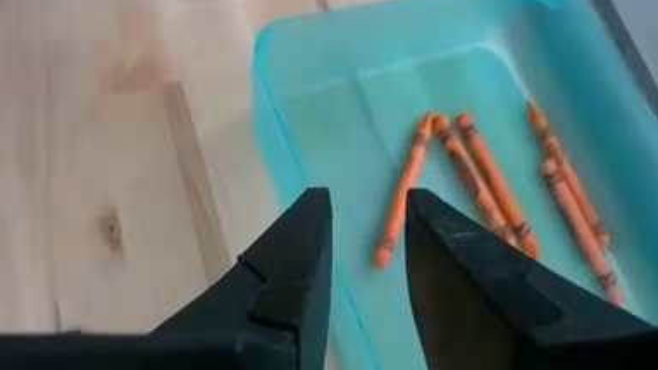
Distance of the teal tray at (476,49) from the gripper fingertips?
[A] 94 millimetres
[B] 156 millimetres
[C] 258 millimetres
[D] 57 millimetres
C
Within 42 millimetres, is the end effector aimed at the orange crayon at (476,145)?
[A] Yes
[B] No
B
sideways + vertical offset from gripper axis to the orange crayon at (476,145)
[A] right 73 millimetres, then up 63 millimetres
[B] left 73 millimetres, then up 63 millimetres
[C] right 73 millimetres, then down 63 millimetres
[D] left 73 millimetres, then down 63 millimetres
C
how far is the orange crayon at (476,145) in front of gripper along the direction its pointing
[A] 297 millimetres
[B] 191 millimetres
B
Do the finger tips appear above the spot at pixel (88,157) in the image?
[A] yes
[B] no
B
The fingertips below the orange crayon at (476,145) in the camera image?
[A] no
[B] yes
B
